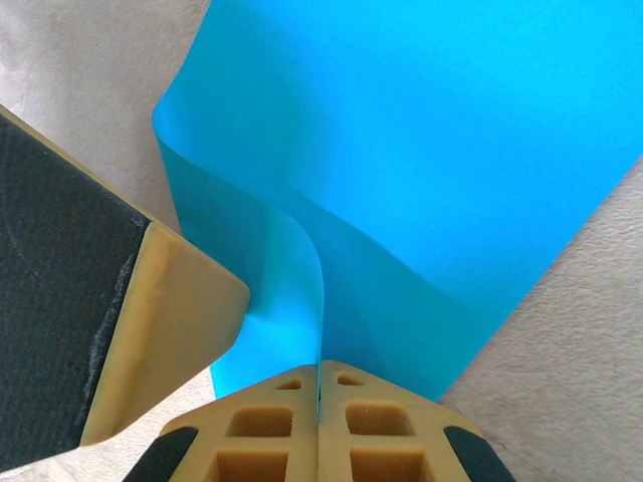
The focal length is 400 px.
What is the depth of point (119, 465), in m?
0.132
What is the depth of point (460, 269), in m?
0.078
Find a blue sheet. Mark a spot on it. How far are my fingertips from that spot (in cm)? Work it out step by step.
Where the fingertips would meet: at (322, 381), depth ~ 9.4 cm
Blue sheet: at (389, 163), depth ~ 8.3 cm
Ahead = object depth - fingertip depth = 8.3 - 9.4 = -1.1 cm
Right of the fingertips ~ 1.4 cm
Down from the fingertips ~ -5.0 cm
Total distance = sqrt(ahead**2 + right**2 + down**2) = sqrt((-1.1)**2 + 1.4**2 + (-5.0)**2) = 5.3 cm
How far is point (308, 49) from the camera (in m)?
0.088
